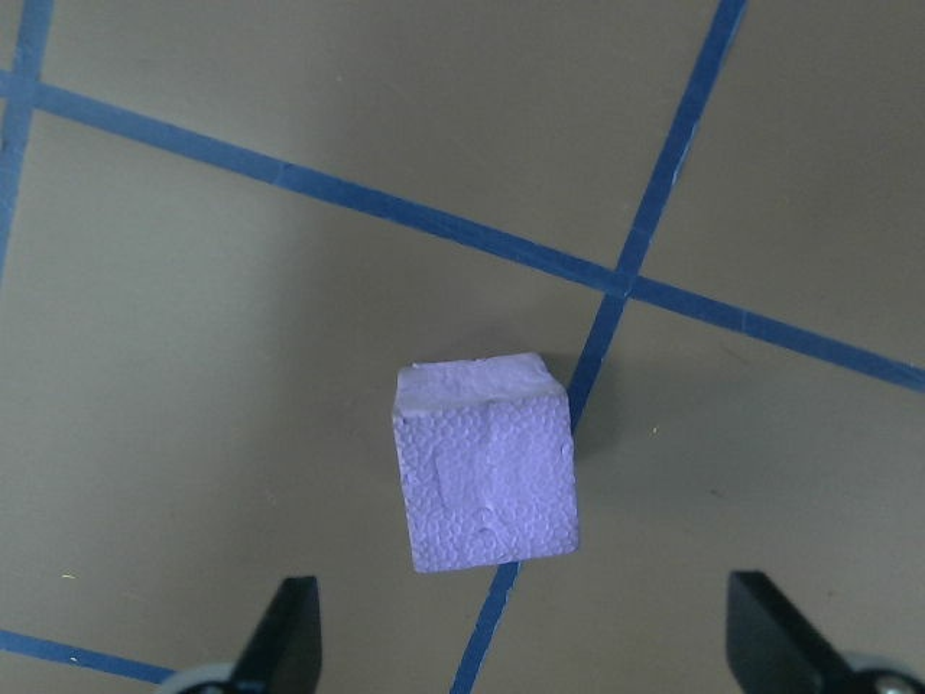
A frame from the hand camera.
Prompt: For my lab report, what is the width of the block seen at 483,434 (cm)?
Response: 5.7 centimetres

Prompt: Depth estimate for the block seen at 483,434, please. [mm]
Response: Looks like 220 millimetres.

